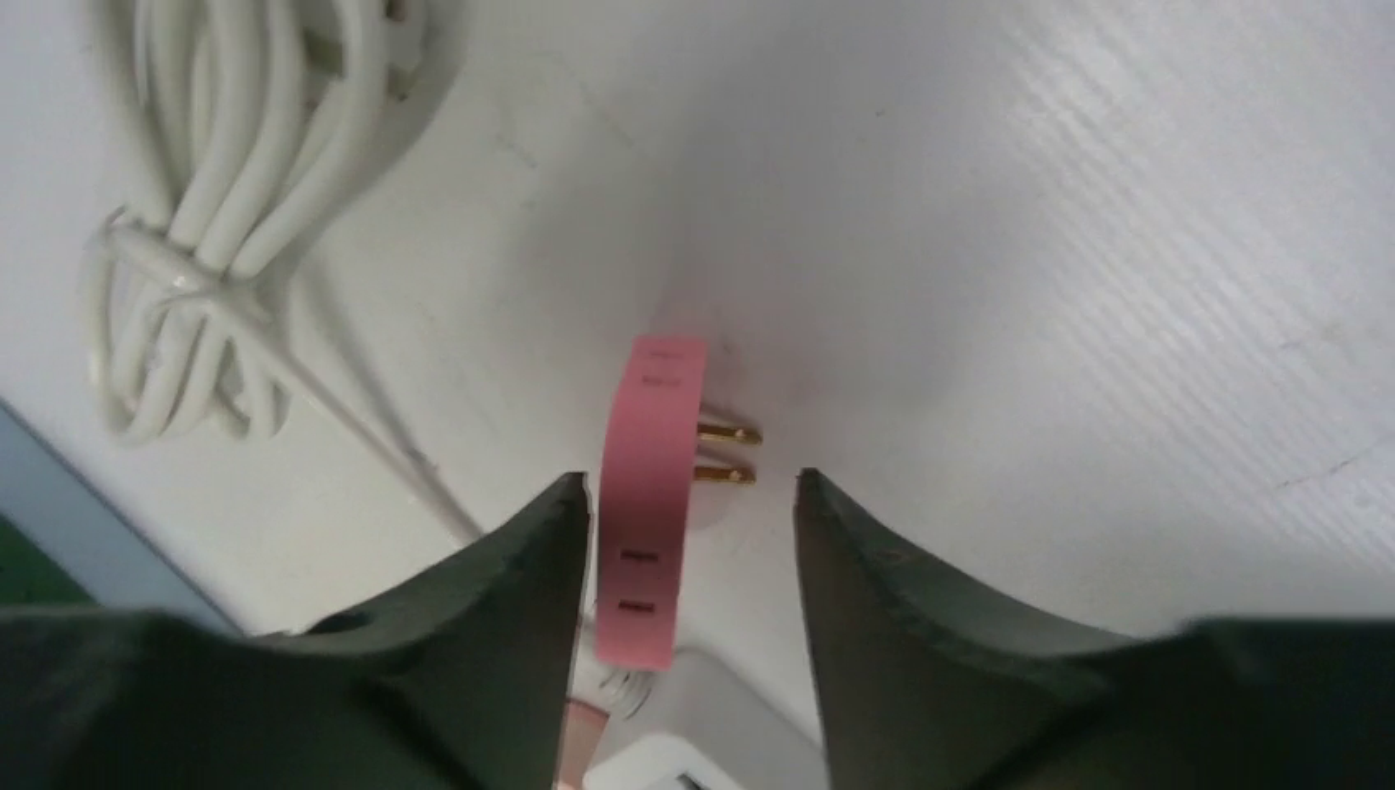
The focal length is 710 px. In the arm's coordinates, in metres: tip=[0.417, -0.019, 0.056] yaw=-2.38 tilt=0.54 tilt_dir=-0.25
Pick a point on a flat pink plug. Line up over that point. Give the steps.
Flat pink plug: at (652, 494)
Going straight down, the gripper lands at: (689, 481)
Gap right in the image ≈ -0.001 m
Gap up in the image ≈ 0.009 m
Image right, in the arm's axes = (cos(yaw), sin(yaw)) = (cos(-2.38), sin(-2.38)) = (-0.724, -0.690)
Image up, in the arm's axes = (-sin(yaw), cos(yaw)) = (0.690, -0.724)
Move = gap right × image right + gap up × image up = -0.001 × (-0.724, -0.690) + 0.009 × (0.690, -0.724) = (0.007, -0.006) m
Goal = tip + move = (0.417, -0.019) + (0.007, -0.006) = (0.424, -0.025) m
Distance to move = √(0.007² + (-0.006)²) = 0.009 m
Lined up before the move (within 0.02 m)? 0.009 < 0.02, so yes
